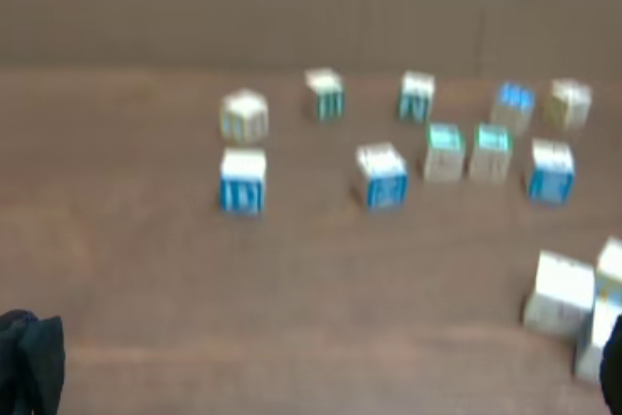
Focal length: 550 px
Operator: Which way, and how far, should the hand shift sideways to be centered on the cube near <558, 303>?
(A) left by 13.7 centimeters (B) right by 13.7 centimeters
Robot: B
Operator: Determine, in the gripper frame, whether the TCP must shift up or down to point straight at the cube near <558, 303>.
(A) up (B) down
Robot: B
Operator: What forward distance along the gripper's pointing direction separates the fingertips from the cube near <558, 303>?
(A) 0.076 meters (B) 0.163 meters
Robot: B
